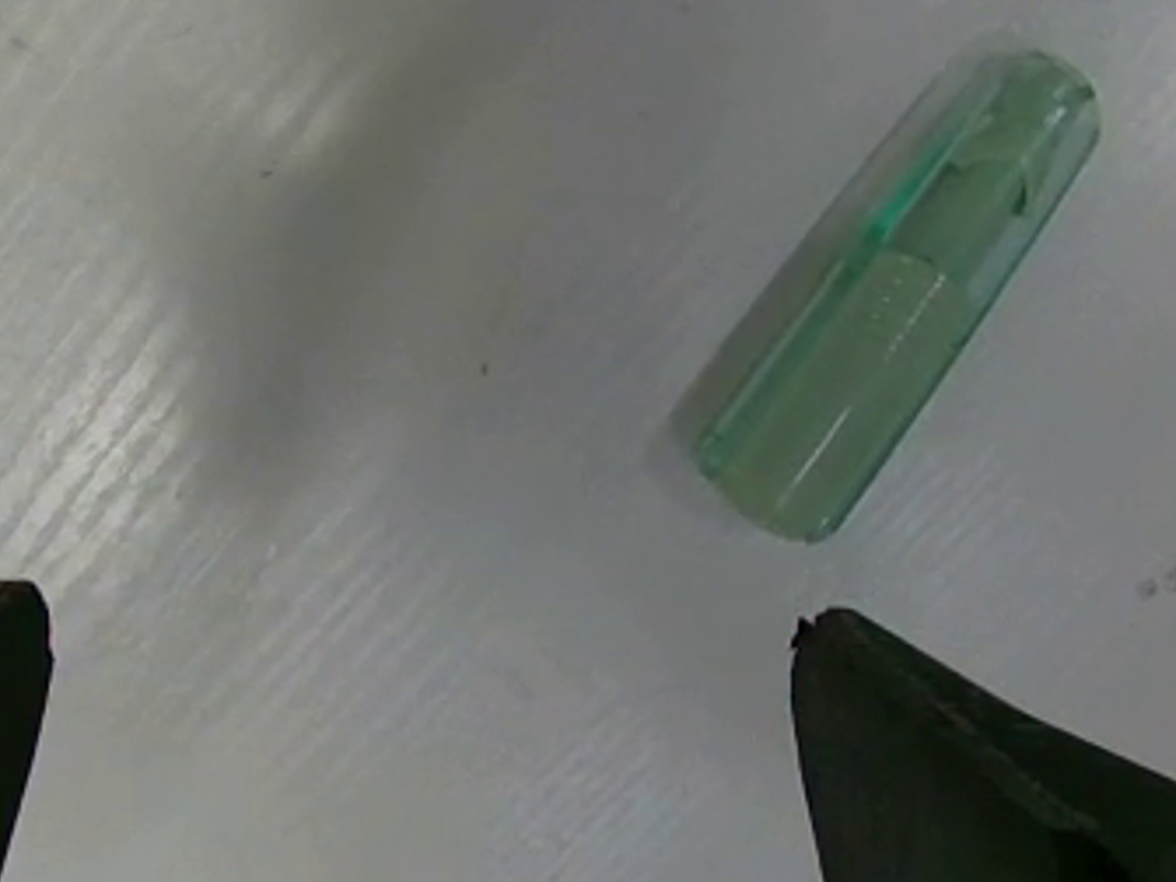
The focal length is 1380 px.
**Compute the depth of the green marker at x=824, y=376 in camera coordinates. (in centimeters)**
Roughly 22.0 cm.

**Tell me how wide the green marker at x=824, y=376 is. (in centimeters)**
That'd be about 3.0 cm.

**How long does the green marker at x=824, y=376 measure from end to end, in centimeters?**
That's around 8.4 cm.

